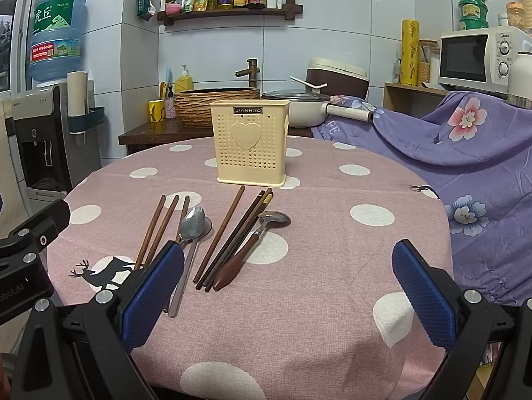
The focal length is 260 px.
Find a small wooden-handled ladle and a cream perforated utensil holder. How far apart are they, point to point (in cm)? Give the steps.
Small wooden-handled ladle: pixel (227, 273), depth ≈ 25.0 cm
Cream perforated utensil holder: pixel (248, 129), depth ≈ 45.0 cm
Difference in the image plane ≈ 17.8 cm
Depth difference = 45.0 - 25.0 = 20.0 cm
Straight-line distance = √(difference in the image plane² + depth difference²) = √(17.8² + 20.0²) = 26.8 cm
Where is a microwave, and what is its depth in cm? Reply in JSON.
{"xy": [479, 57], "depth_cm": 69.7}
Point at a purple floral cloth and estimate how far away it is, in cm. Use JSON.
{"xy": [504, 192], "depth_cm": 45.7}
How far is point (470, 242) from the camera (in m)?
0.517
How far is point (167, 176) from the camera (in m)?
0.516
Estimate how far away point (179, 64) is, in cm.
124.2
